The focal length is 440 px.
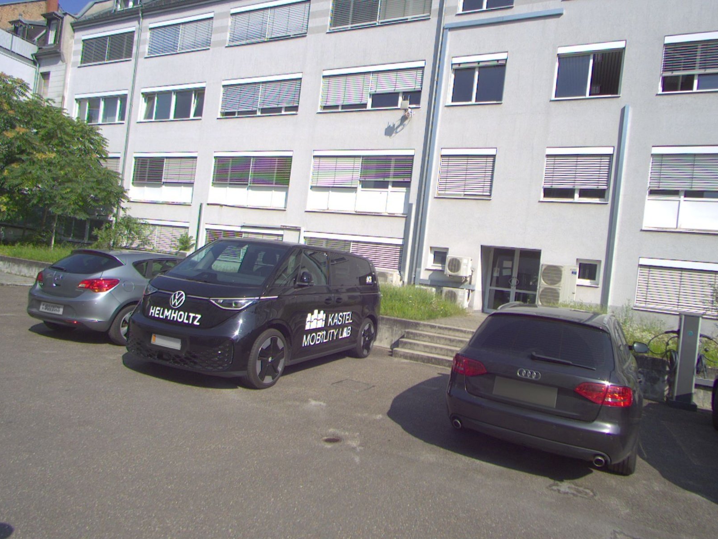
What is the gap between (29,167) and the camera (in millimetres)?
18090

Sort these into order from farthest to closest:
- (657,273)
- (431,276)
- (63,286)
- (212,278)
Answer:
(431,276) > (657,273) > (63,286) > (212,278)

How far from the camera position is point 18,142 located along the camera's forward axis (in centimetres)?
1796

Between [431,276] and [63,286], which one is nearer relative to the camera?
[63,286]

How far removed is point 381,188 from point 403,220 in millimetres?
2224

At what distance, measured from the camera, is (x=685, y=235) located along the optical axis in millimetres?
11643

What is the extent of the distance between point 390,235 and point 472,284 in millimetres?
3419

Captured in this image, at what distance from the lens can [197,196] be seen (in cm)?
2036

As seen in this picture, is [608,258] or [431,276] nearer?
[608,258]

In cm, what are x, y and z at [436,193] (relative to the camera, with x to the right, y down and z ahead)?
(269, -251, 1511)

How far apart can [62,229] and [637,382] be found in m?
24.1

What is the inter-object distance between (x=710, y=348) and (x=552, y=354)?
608cm

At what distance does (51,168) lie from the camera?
18.6 meters

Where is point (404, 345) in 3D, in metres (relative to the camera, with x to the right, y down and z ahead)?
(0.94, 1.48, 8.89)

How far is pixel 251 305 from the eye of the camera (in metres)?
5.42

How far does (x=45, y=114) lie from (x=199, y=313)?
20.0m

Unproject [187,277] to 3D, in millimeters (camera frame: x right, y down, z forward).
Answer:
(-2222, 107, 5927)

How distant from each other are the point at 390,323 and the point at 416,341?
0.96 m

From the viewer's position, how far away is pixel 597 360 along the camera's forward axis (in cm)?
365

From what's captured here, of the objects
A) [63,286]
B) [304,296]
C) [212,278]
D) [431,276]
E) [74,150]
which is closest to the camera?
[212,278]

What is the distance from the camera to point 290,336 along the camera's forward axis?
6.03m

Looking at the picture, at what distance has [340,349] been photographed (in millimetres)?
7364

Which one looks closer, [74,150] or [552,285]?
[552,285]
